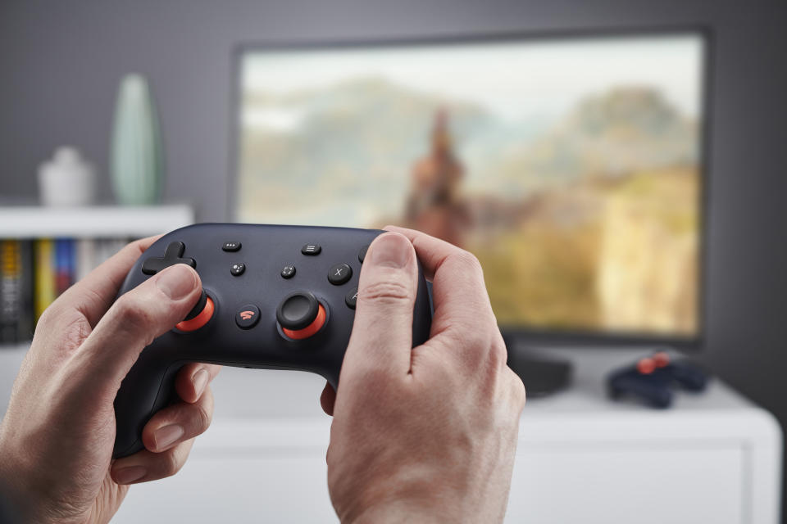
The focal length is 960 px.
Query: The video game controller located at (252, 309) is how far from the camera (m)? Number only.
Result: 0.458
Query: At what distance from the camera does the right analog stick located at (300, 315) appear (m)? Number only.
Result: 0.448
Query: the depth at point (280, 259) (m)? Number only.
Result: 0.472
Query: What's the as-the-crow-flies distance from the right analog stick located at (300, 315) to the video game controller located at (252, 309) (m)? Number only.
Result: 0.026
Query: Give the depth of point (353, 437) relative to the camera. Use m. Number only.
Result: 0.418
Query: How far from the camera would you say point (501, 387) is (m)? Number only.
Result: 0.429
